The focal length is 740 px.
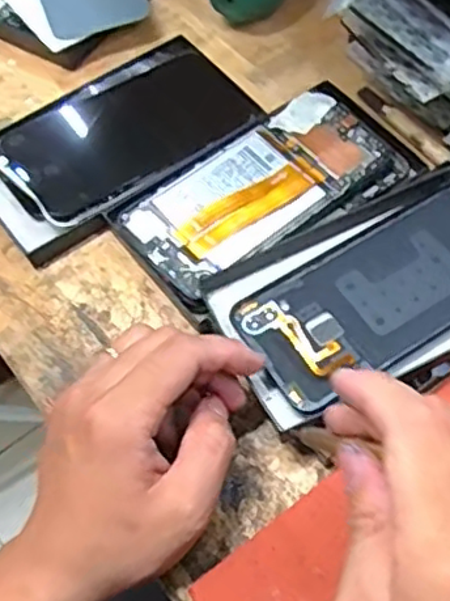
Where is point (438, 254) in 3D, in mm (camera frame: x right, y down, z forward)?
(116, -25, 395)

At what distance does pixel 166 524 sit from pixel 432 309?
17.3 centimetres

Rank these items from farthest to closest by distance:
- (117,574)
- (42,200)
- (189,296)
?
(42,200) > (189,296) > (117,574)

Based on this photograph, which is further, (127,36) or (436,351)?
(127,36)

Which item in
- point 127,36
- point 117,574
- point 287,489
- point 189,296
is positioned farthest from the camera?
point 127,36

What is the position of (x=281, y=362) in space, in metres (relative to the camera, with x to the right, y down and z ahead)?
(0.029, 0.031, 0.375)

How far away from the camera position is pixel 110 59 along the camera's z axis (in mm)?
524

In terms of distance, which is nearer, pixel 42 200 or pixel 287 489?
pixel 287 489

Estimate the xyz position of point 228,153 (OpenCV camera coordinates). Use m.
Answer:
(0.003, -0.087, 0.446)

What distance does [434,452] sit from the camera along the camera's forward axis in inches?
8.60

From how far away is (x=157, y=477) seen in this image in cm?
32.2

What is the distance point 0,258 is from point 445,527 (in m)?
0.326

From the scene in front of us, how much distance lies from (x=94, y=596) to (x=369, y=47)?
1.092 ft

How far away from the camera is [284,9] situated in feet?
1.782

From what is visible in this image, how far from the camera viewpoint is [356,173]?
0.441m

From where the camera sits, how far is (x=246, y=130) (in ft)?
1.508

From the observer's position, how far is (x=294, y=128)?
45.6 cm

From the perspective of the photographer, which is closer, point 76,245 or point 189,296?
point 189,296

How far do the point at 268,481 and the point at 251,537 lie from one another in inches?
1.13

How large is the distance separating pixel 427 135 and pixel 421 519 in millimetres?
301

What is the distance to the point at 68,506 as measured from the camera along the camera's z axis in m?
0.320

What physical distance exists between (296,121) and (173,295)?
0.137 meters

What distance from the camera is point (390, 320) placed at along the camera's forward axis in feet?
1.245
